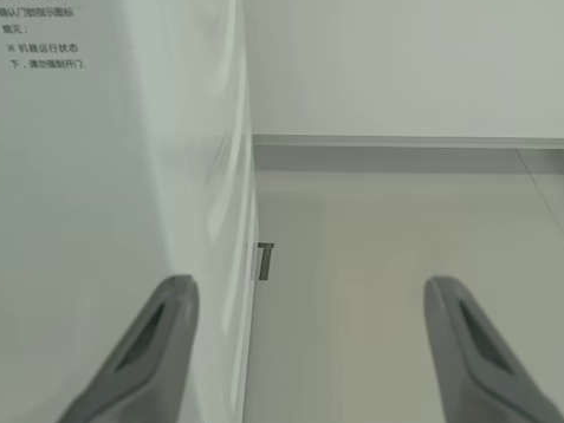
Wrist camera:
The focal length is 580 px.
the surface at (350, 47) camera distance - 92.0 cm.
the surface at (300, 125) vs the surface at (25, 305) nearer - The surface at (25, 305).
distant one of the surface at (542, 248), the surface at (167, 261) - The surface at (542, 248).
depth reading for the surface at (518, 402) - 8.3 cm.
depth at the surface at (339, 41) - 91.5 cm.
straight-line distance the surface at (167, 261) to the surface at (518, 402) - 24.1 cm.
